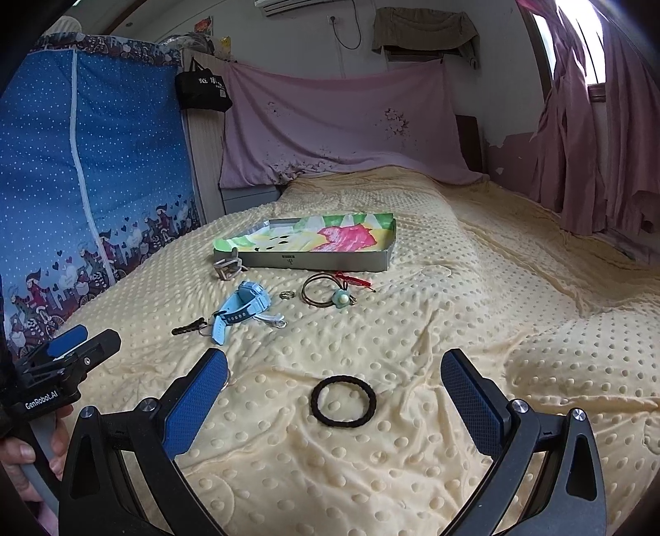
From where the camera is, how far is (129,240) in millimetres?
837

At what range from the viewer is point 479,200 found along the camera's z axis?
106.3cm

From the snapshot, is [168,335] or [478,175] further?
[478,175]

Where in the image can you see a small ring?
[286, 294]

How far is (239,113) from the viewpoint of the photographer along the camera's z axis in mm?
1513

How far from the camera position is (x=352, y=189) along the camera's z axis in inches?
47.06

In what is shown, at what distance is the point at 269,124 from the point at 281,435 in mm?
1913

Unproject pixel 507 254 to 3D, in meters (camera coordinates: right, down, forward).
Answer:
(0.451, -0.061, 0.533)

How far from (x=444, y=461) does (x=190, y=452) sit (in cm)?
19.9

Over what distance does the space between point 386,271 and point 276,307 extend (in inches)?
6.99

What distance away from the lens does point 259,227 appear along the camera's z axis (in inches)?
25.52

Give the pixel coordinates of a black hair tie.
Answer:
[344,400]

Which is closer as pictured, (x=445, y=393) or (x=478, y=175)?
(x=445, y=393)

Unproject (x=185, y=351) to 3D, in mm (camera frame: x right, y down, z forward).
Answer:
(-179, 90, 263)

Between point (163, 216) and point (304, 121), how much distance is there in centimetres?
120.0

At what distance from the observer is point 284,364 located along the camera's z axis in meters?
0.231

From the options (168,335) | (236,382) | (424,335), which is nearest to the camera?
(236,382)

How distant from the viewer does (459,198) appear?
1117 mm

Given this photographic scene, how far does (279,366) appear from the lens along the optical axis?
8.80 inches

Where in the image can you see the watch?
[243, 305]
